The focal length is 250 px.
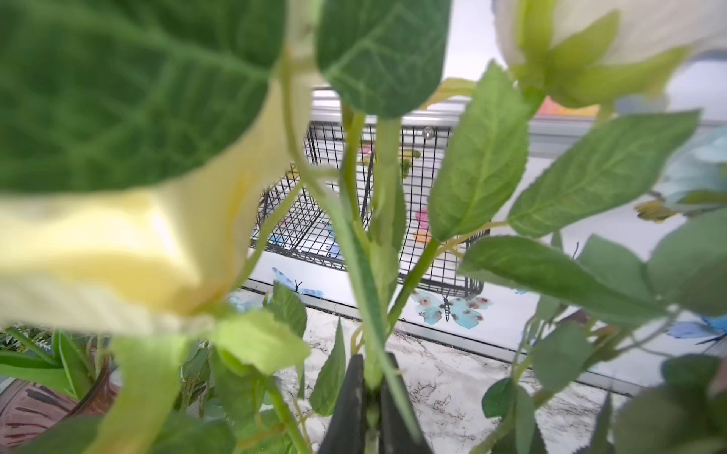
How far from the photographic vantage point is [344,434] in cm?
6.1

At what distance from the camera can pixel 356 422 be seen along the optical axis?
6.6cm

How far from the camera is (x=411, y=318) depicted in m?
0.533

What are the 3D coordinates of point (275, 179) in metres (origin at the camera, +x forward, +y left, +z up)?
(0.063, 0.022, 0.011)

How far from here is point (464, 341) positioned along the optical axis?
1.672ft

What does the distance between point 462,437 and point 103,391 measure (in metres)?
0.470

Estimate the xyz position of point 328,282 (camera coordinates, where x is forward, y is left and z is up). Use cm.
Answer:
(56.7, 8.1, -11.8)

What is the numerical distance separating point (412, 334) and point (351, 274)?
503 mm

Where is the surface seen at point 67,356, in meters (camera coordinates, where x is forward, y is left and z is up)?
(0.270, 0.316, -0.130)

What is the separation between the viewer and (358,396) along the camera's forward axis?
0.073 m

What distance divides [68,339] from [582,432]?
2.237ft

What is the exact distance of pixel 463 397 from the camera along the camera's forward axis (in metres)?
0.432

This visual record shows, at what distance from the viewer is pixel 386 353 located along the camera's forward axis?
7.9cm

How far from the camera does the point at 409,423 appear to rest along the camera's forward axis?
0.209 ft

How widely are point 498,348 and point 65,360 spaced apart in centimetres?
62.7

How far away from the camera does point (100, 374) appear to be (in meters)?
0.272
